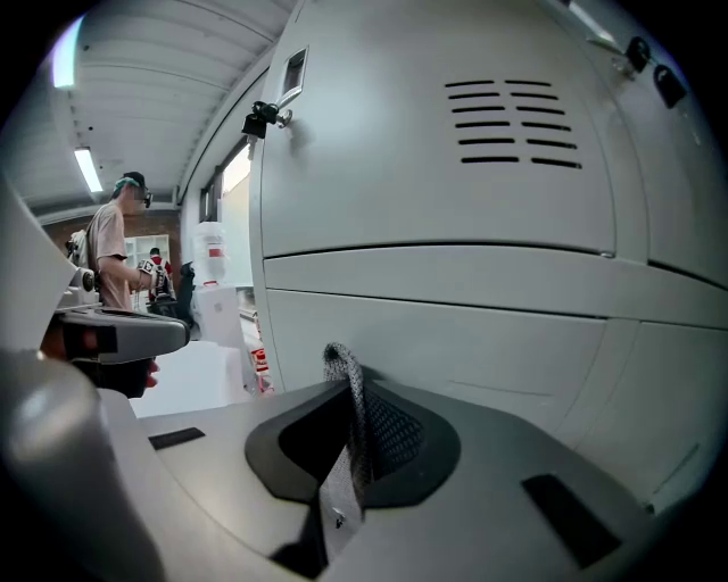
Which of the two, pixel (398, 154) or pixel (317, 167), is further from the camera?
pixel (317, 167)
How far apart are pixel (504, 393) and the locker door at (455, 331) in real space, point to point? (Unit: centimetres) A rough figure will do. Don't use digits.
five centimetres
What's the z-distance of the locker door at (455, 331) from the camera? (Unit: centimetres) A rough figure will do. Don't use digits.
eight centimetres
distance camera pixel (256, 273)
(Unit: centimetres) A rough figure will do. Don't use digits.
seventeen centimetres
